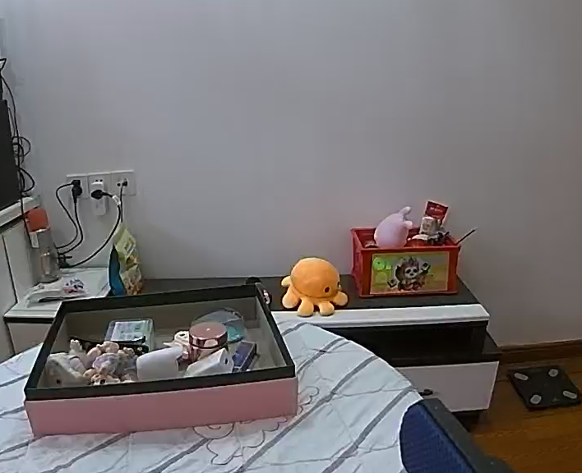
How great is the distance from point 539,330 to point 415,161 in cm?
87.2

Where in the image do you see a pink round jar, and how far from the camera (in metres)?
(208, 336), 0.567 metres

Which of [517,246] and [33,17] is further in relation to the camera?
[517,246]

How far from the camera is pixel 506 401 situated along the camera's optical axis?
5.404 ft

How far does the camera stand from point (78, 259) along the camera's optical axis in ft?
5.625

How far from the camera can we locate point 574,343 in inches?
73.91

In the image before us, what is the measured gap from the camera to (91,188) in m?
1.657

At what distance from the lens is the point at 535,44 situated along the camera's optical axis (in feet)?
5.211

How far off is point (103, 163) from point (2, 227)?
41.6 centimetres

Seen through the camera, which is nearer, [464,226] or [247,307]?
[247,307]

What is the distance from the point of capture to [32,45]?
1.518 meters

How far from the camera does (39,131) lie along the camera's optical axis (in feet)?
5.252

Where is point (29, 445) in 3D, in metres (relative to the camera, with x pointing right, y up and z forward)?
(-0.257, -0.214, 0.431)

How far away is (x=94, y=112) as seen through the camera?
5.233 feet

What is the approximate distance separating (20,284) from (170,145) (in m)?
0.689

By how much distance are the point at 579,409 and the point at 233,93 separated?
1.645m

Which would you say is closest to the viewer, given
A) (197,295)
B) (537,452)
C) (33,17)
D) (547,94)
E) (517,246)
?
(197,295)

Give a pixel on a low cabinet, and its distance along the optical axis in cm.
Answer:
[409,326], 141.0 cm

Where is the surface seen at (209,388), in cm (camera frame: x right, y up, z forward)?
(-7.8, -15.0, 48.2)
